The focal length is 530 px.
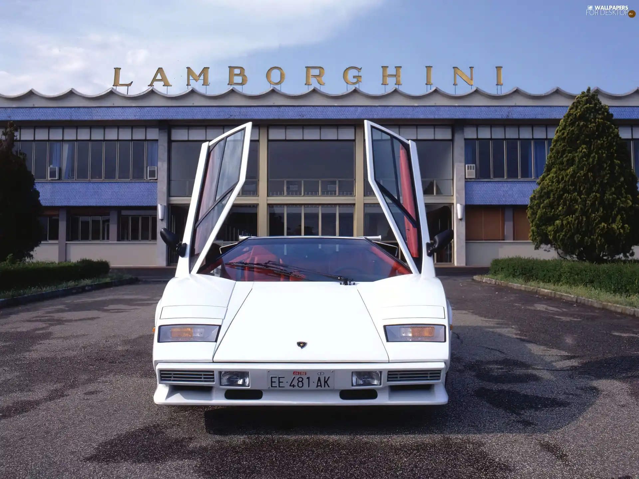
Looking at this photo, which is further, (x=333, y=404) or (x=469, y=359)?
(x=469, y=359)

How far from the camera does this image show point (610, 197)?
41.1ft

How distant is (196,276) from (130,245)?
941 inches

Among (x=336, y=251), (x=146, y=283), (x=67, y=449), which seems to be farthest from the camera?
(x=146, y=283)

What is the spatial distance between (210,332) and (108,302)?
8670 mm

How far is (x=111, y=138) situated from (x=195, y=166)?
14.5 ft

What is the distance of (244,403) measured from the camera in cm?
303

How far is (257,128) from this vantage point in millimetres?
26406

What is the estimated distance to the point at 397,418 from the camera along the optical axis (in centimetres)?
347

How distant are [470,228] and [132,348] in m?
22.5

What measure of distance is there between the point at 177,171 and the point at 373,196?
10.1 metres

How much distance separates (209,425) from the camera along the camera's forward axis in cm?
335

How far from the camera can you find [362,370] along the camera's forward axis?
3033 millimetres

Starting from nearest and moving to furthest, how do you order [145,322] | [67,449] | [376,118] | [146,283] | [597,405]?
[67,449]
[597,405]
[145,322]
[146,283]
[376,118]

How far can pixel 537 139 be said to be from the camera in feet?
85.4

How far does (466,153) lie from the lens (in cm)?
2616

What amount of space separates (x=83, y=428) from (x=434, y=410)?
2.31 m

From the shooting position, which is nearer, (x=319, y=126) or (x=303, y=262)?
(x=303, y=262)

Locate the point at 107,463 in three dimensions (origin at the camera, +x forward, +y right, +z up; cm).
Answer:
(276, -111, -117)

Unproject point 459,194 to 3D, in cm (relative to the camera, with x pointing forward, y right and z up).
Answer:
(2598, 691, 224)

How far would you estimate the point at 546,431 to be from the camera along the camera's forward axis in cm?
323

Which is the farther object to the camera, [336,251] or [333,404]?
[336,251]

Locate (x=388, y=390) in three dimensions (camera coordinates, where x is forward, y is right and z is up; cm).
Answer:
(309, 41, -88)
